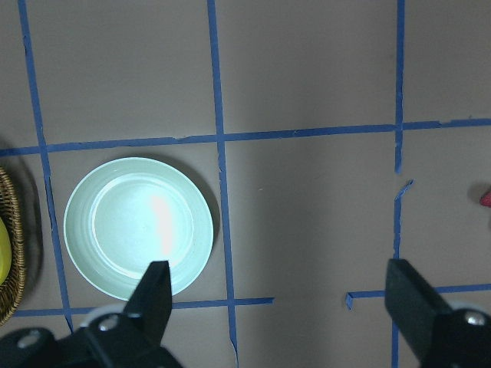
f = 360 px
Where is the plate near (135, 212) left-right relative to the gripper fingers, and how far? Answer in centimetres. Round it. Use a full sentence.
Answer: Taken left-right from the claw, the plate near (135, 212) is located 18 cm to the left.
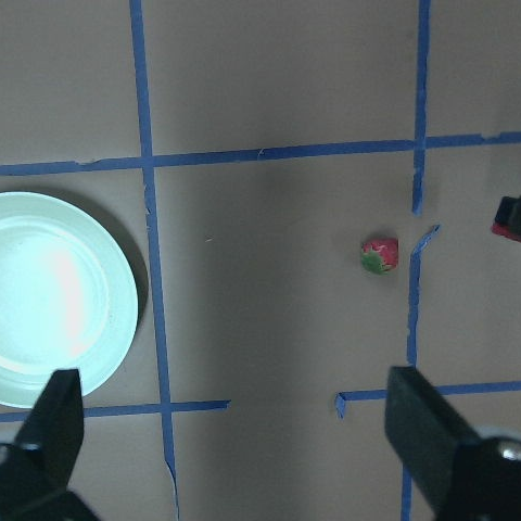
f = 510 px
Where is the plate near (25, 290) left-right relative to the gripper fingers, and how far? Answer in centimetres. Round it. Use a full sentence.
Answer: Taken left-right from the claw, the plate near (25, 290) is located 18 cm to the left.
